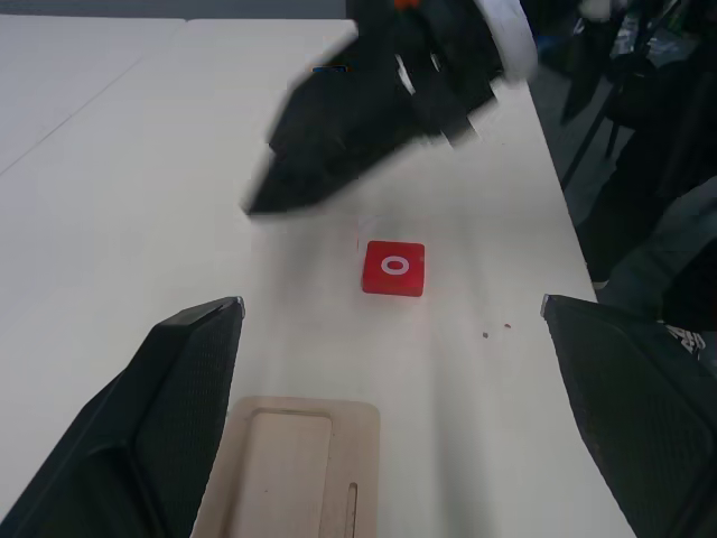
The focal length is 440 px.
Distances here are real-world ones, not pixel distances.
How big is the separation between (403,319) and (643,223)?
0.832 metres

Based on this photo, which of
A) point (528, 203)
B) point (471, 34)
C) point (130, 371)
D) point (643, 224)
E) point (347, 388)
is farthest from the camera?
point (643, 224)

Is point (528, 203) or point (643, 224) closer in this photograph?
point (528, 203)

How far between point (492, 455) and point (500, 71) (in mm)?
154

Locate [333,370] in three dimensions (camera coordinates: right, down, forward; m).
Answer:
(-0.012, 0.048, 0.216)

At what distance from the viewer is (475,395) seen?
0.205 metres

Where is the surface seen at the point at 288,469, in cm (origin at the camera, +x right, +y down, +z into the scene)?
(-2.9, 8.2, 18.2)

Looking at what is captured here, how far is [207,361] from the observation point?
0.082 m

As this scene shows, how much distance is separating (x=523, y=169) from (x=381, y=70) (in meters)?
0.209

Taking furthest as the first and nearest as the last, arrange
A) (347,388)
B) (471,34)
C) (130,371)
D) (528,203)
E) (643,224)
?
(643,224), (528,203), (347,388), (471,34), (130,371)

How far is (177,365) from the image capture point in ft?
0.228

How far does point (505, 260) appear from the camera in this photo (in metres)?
0.267

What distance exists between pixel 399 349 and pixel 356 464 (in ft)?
0.204

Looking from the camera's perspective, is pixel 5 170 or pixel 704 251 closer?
pixel 5 170

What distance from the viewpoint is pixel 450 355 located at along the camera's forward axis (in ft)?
0.723

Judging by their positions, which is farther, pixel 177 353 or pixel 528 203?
pixel 528 203

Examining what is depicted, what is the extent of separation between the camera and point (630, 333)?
7.5 centimetres

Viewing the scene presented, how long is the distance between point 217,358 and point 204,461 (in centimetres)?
1.9

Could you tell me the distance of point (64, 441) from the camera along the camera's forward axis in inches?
2.38

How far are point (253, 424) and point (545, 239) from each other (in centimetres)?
20.6

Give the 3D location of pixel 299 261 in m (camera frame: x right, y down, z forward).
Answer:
(-0.036, -0.006, 0.270)

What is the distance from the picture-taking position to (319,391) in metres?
0.207

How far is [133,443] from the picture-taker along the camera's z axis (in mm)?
59
